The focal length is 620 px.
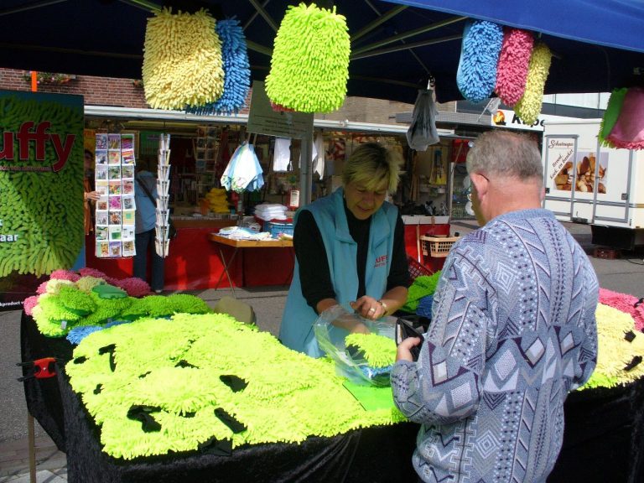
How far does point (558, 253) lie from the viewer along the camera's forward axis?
4.71 ft

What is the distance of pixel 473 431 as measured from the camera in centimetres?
142

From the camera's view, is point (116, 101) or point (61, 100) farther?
point (116, 101)

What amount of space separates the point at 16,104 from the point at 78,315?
305cm

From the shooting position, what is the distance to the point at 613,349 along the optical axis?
2.41 m

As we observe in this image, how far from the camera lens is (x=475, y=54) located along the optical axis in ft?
6.42

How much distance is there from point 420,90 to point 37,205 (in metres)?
3.12

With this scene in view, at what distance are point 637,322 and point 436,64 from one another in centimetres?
205

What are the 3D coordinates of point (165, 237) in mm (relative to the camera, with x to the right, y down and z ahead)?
(-1747, -42, 6977)

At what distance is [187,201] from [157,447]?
8469mm

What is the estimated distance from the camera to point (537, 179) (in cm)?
147

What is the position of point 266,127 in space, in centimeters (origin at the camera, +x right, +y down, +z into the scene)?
(-32, -65, 357)

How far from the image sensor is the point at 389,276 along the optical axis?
8.91 ft

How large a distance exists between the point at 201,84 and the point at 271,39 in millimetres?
1988

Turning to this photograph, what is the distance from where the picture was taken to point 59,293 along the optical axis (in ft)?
8.79

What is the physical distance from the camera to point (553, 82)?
12.0 ft

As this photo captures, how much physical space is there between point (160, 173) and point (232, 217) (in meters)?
1.48

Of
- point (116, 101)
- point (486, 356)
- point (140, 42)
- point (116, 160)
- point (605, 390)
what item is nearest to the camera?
point (486, 356)

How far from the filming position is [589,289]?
1.52 meters

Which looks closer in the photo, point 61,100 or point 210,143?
point 61,100

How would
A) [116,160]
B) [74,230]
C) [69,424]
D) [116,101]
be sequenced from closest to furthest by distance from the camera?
[69,424], [74,230], [116,160], [116,101]

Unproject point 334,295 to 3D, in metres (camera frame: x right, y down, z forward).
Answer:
(0.05, 0.21, 2.40)

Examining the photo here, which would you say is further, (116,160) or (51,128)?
(116,160)
